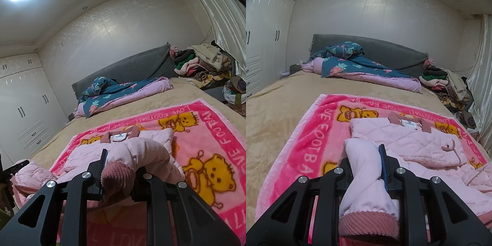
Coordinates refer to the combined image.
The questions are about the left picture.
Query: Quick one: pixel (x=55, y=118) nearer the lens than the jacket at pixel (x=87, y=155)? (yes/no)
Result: No.
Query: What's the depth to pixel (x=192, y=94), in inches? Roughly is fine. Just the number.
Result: 34
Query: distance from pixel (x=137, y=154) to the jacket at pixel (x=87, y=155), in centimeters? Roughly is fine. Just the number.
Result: 46
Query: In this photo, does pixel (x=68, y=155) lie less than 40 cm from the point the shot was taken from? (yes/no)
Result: No.
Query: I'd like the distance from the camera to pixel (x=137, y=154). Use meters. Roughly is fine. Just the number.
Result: 0.09
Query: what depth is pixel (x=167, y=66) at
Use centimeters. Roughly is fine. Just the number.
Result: 178
